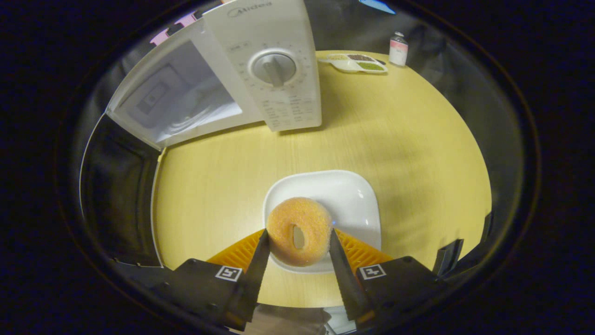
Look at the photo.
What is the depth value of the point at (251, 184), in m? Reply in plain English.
The depth of the point at (251, 184) is 0.213 m.

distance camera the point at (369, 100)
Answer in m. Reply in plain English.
The camera sees the point at (369, 100) at a depth of 0.232 m.

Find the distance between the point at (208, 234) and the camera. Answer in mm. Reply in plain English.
The range from the camera to the point at (208, 234) is 195 mm.

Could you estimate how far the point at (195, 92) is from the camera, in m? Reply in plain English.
The distance between the lens and the point at (195, 92) is 0.269 m.

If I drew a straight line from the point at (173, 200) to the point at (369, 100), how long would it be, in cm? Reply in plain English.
As the crow flies, the point at (173, 200) to the point at (369, 100) is 47.3 cm.

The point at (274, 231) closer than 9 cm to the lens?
no

